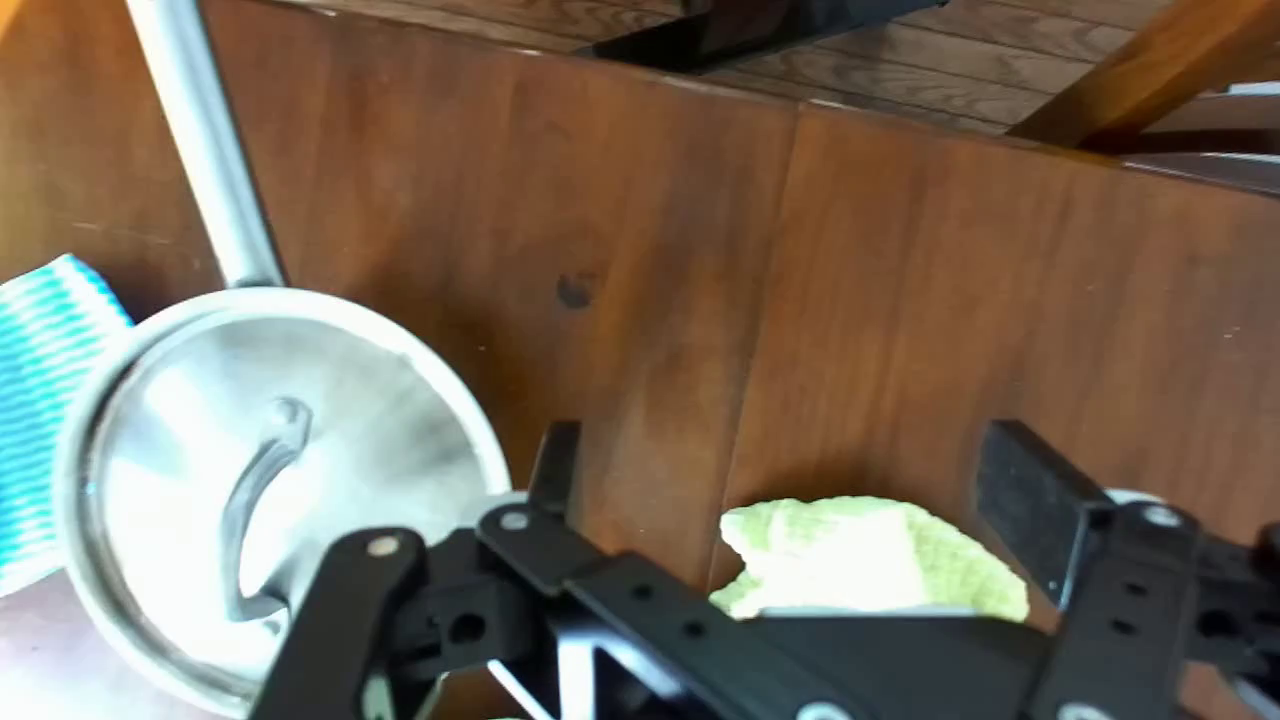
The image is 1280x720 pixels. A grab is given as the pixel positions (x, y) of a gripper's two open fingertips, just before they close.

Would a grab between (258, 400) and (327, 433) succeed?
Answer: No

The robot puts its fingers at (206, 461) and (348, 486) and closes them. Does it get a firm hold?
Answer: Yes

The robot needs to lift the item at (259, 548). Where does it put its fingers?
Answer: [[237, 468], [307, 494]]

